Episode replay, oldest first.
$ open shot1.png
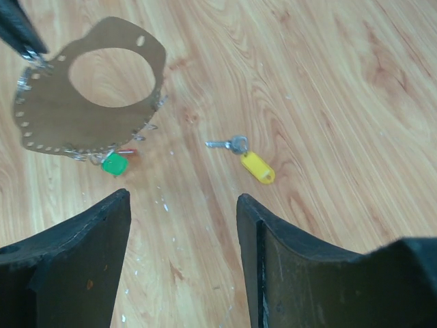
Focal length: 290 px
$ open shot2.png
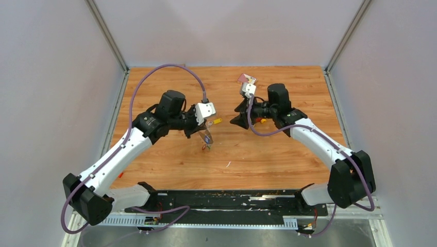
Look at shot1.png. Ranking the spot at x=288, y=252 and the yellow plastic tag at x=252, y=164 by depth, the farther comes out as the yellow plastic tag at x=252, y=164.
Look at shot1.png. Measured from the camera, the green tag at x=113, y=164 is 339 mm away.
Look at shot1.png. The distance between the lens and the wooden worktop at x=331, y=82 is 418 mm.
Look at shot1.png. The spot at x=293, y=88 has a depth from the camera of 412 mm.
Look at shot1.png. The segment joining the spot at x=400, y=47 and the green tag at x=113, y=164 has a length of 436 mm.
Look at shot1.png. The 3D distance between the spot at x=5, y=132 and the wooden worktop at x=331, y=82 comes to 453 mm.
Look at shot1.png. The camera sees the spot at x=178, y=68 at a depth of 418 mm.
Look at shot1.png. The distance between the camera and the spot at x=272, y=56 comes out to 430 mm.
